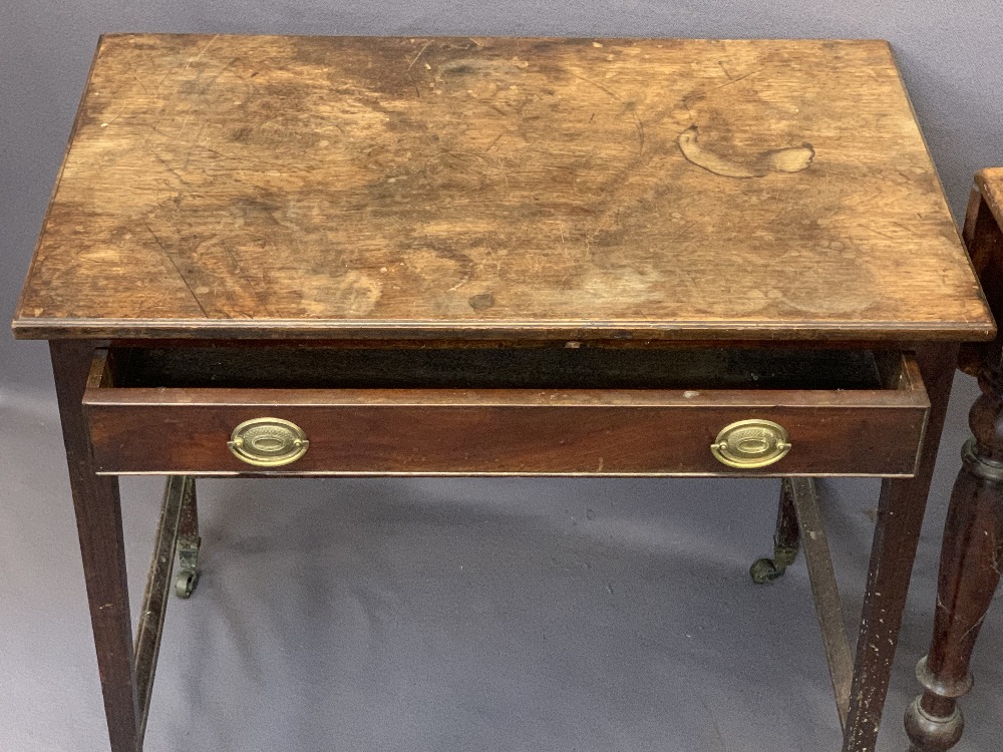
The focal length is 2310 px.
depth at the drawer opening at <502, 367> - 2.09 meters
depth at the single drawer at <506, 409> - 1.92 meters
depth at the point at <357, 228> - 1.99 meters
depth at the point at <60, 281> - 1.92 meters
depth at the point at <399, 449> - 1.95 meters
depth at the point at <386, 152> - 2.08 meters
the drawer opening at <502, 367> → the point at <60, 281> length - 0.41 meters
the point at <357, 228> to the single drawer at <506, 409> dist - 0.21 meters
